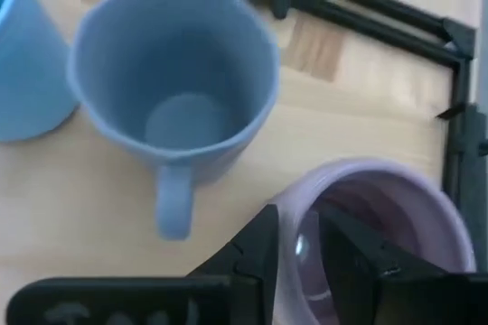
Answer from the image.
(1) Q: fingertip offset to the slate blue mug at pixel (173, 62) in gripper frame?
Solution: Left 70 mm / up 51 mm / forward 93 mm
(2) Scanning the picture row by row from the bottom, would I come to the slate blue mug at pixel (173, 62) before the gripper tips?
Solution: No
